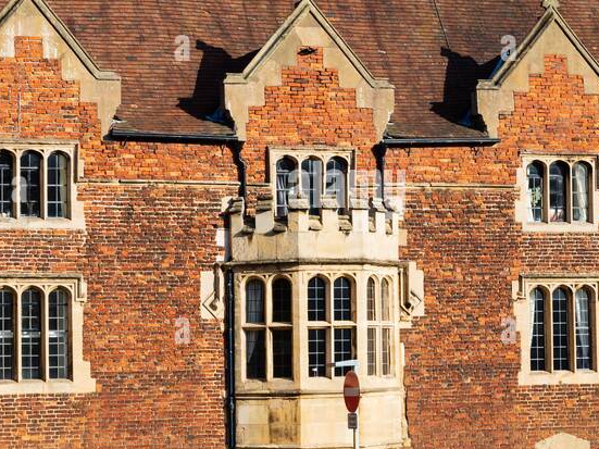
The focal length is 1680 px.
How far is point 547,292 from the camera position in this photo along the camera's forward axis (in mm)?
33331

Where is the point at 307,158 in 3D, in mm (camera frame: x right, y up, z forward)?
(148, 1272, 32304)

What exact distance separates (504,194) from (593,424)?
4929 millimetres

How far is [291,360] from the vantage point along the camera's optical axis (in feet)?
102

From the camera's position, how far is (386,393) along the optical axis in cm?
3145

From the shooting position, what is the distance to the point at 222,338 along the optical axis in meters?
31.6

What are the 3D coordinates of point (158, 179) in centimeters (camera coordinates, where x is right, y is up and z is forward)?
(-263, 83, 3142)

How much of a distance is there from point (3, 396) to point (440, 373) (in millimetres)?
8340

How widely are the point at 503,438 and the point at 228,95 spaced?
8.59 metres

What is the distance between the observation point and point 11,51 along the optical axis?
101ft

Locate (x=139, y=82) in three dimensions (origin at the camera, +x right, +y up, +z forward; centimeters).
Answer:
(-305, 272, 3228)

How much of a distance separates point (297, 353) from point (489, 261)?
4653mm

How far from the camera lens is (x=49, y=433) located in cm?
3056

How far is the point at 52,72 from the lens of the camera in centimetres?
3095

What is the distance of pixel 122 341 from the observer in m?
31.1

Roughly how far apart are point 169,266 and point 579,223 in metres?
8.37

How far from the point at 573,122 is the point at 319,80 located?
529cm

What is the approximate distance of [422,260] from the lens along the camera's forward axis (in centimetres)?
3257
